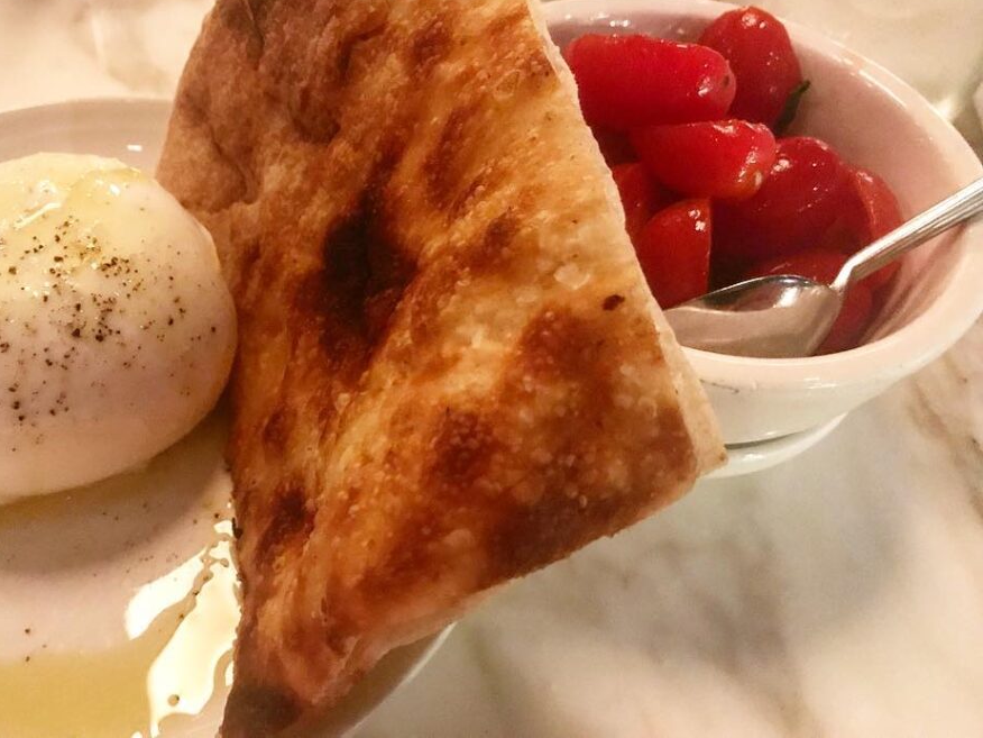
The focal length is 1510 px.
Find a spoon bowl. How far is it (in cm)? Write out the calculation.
Position in the image: (759, 317)
Edge pixels: (672, 327), (842, 303)
Size in pixels = √((842 − 672)² + (327 − 303)²) = 172 px
True size ≈ 3.1 cm
Distance = focal length × true size / size in pixels = 1510 × 3.1 / 172 = 27.2 cm
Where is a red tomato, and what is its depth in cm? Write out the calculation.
Position in the image: (648, 81)
Edge pixels: (571, 70), (735, 89)
Size in pixels = √((735 − 571)² + (89 − 70)²) = 165 px
True size ≈ 3.1 cm
Distance = focal length × true size / size in pixels = 1510 × 3.1 / 165 = 28.4 cm
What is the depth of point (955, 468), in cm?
29.6
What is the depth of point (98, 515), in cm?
27.1
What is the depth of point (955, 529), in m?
0.283
